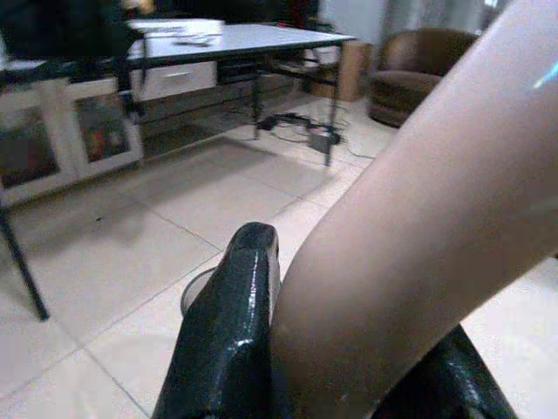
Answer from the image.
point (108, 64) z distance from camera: 81.2cm
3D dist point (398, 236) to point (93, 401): 94.5cm
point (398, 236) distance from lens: 6.8cm
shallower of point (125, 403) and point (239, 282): Point (239, 282)
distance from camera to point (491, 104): 6.0cm
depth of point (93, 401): 78.7cm
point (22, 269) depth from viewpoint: 88.6cm
